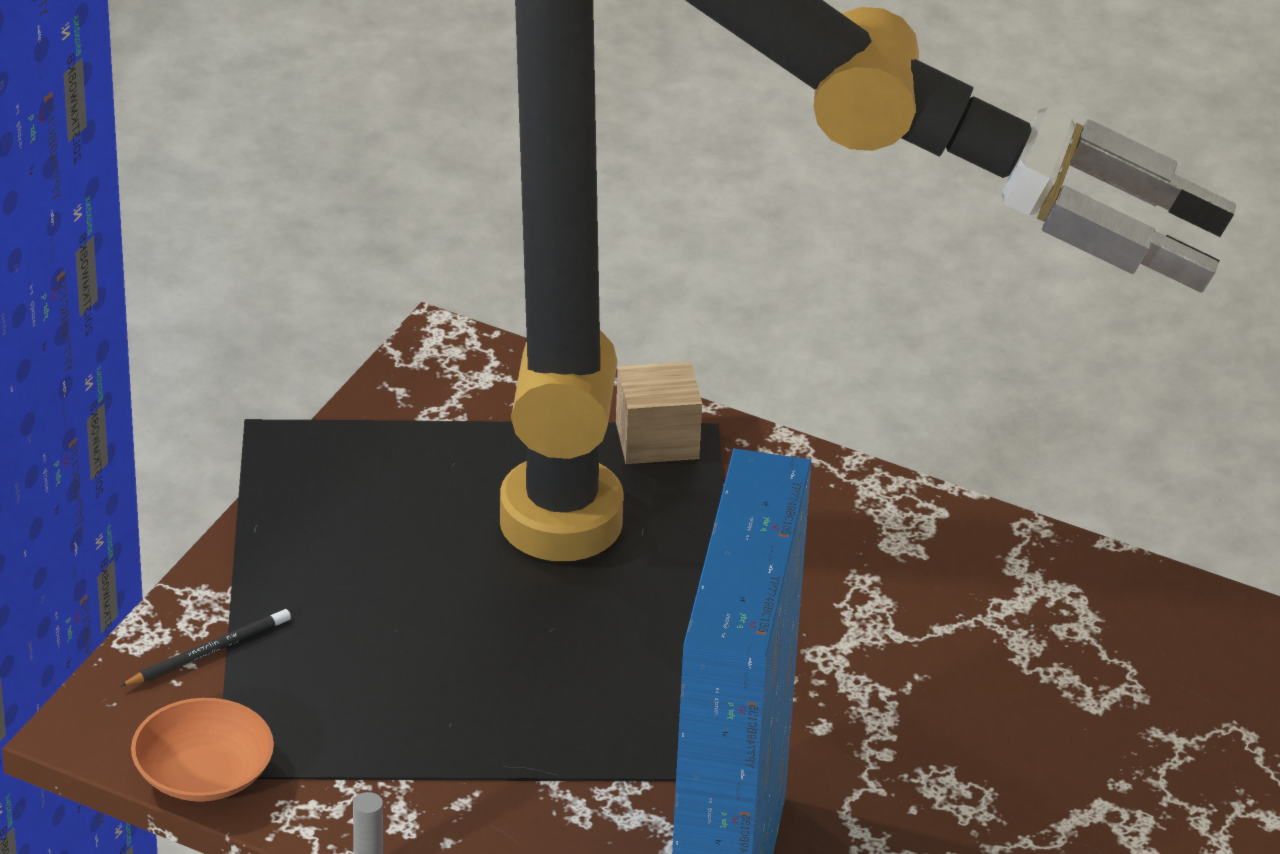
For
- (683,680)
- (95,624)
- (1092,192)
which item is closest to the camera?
(683,680)

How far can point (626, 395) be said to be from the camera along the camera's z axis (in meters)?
3.094

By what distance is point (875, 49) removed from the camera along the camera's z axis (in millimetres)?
2807

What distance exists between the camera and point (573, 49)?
276.1cm

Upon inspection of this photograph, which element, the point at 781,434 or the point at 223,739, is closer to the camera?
the point at 223,739

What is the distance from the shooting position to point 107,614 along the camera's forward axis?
3.612 m

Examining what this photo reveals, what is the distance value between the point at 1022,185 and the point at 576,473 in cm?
41.3

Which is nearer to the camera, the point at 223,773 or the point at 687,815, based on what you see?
the point at 687,815

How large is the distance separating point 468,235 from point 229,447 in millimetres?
484

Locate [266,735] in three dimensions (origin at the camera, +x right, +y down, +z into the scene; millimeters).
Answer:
(-261, 216, 2833)

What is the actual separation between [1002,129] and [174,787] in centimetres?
73.6

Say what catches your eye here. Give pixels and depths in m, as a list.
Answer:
- pen (209, 647): 2.926 m
- block (658, 412): 3.089 m

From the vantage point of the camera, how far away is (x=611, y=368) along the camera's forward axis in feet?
9.768

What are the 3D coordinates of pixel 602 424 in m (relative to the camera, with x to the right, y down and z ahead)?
(-0.027, -0.002, 2.944)

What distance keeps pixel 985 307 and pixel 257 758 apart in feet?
6.875

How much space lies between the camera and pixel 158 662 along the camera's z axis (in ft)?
9.603

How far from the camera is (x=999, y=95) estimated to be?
5.128m

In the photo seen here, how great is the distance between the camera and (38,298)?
130.50 inches
